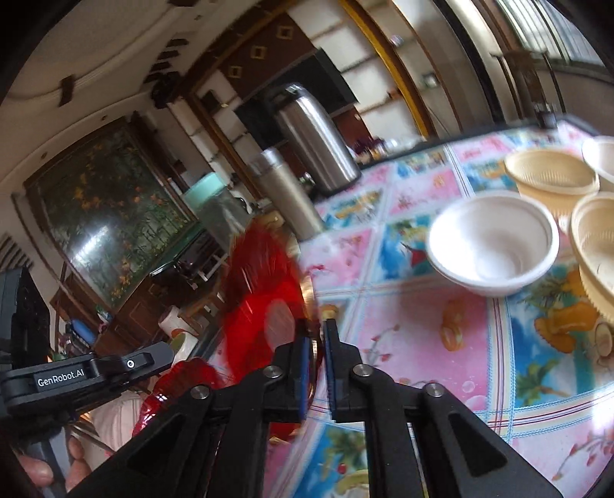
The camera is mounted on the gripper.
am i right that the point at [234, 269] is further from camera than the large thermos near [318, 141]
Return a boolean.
false
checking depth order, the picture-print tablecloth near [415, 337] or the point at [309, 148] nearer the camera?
Pretty sure it's the picture-print tablecloth near [415, 337].
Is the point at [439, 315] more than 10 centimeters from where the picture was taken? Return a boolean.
true
